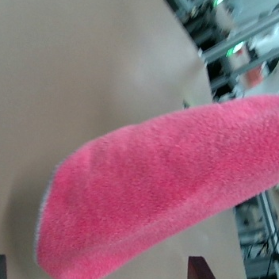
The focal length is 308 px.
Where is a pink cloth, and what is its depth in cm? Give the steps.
Position in the image: (179, 182)
Opposite edges: (172, 114), (221, 210)
Span in the image = sqrt((221 - 172)^2 + (210 - 114)^2) = 108 px
True span ≈ 7.7 cm
Depth = focal length * true span / span in the image = 308 * 7.7 / 108 = 22.0 cm
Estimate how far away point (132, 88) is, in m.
0.695
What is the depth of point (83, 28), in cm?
62.3
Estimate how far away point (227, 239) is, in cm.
80.2
